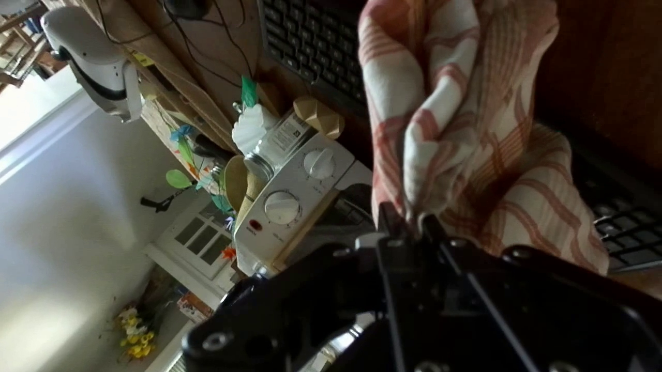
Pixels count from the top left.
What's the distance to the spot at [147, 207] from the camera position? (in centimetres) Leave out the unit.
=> 225.7
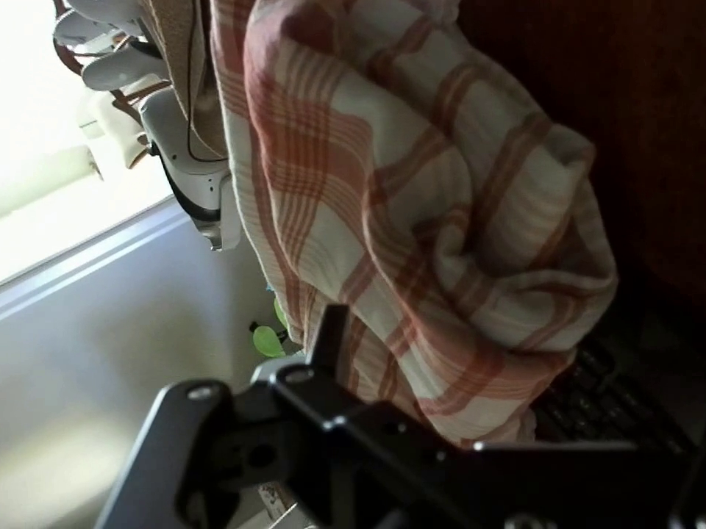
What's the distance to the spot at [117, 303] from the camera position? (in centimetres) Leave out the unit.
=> 196.3
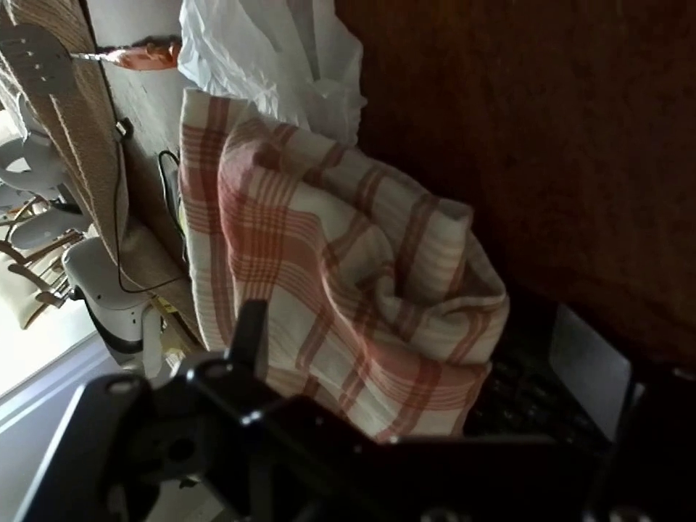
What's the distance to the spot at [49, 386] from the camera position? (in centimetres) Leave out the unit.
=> 173.5
